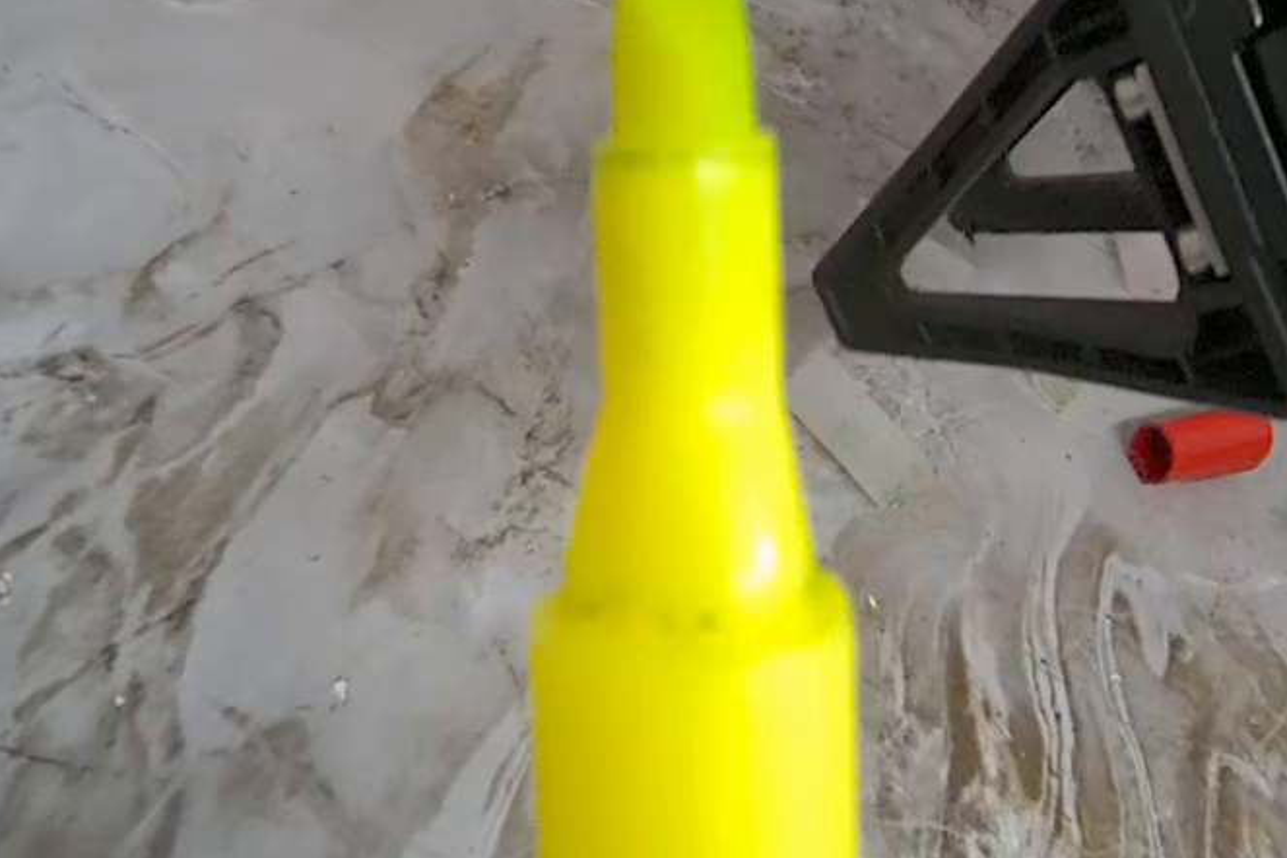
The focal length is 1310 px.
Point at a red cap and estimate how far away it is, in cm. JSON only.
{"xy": [1194, 451], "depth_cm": 34.4}
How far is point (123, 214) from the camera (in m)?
0.274
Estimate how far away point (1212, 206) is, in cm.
17.2
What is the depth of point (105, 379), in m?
0.253
